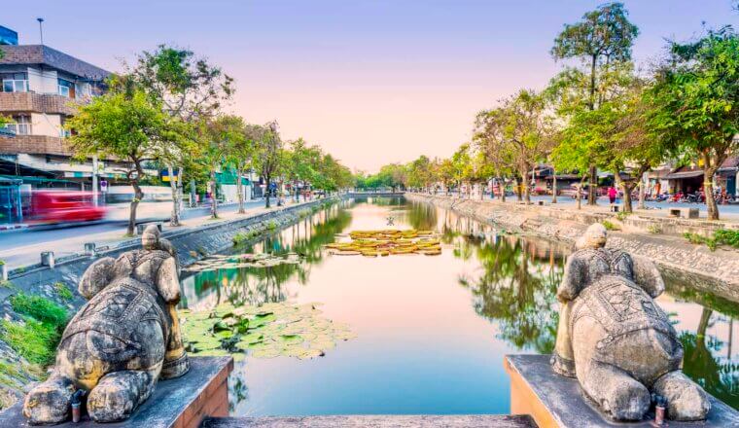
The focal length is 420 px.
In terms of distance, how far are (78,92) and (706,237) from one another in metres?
37.9

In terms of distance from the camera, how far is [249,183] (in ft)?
194

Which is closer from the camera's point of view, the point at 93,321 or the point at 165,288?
the point at 93,321

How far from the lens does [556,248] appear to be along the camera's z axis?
19.7 metres

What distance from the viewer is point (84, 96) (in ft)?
90.3

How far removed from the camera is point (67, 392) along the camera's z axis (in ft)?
10.2

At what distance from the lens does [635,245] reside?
1606 cm

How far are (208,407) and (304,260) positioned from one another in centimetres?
1391

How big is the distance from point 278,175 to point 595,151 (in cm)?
3011

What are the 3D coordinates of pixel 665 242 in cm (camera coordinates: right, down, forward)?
(1066, 103, 1501)

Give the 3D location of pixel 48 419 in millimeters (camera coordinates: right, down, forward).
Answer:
(-2358, 1509, 3057)

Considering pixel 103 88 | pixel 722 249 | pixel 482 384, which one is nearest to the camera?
pixel 482 384

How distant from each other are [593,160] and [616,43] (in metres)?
9.04

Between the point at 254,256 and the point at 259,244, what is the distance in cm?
448

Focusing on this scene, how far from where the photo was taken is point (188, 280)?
1365 centimetres

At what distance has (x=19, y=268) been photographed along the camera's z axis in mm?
8625

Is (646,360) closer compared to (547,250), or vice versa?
(646,360)

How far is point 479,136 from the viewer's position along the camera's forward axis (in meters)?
36.1

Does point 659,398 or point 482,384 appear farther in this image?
point 482,384

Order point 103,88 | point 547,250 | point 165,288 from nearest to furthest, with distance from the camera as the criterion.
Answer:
point 165,288 < point 547,250 < point 103,88

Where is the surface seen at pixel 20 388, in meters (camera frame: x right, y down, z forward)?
(-4.55, 2.28, 5.43)

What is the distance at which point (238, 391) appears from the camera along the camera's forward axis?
677 cm

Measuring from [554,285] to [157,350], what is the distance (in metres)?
12.6
